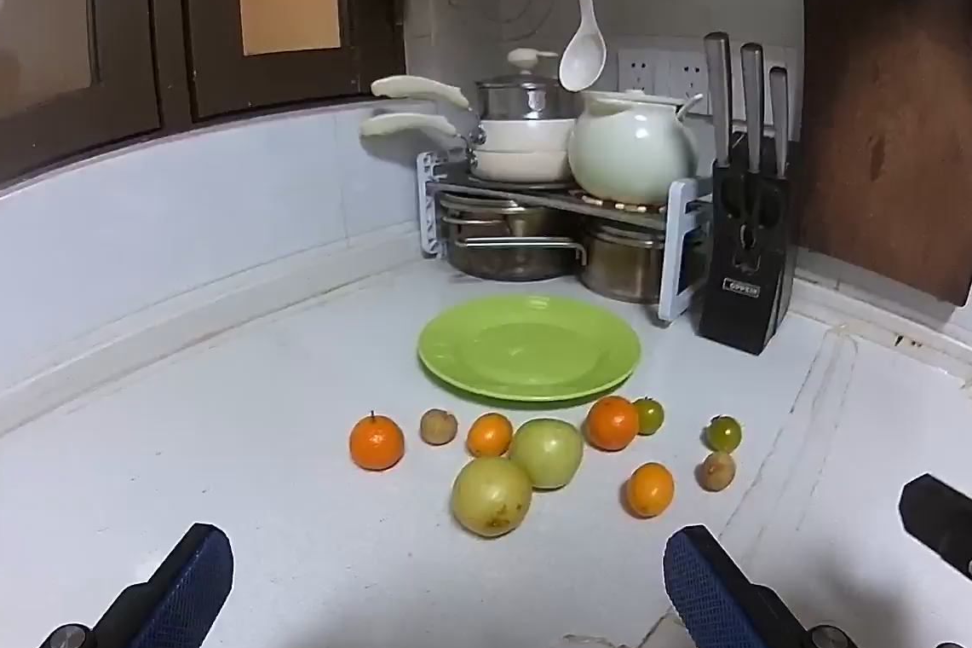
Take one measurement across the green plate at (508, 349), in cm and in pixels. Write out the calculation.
Real size: about 21.9 cm
Edge pixels: (417, 348), (640, 348)
Apparent size = 640 - 417 = 223 px
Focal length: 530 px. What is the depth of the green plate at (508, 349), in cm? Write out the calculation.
Depth = focal length * real size / apparent size = 530 * 21.9 / 223 = 52.0 cm
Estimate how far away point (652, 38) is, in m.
0.585
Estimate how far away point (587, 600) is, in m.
0.273
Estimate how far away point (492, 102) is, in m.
0.630
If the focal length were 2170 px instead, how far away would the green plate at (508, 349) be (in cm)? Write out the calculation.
Depth = focal length * real size / apparent size = 2170 * 21.9 / 223 = 213.1 cm
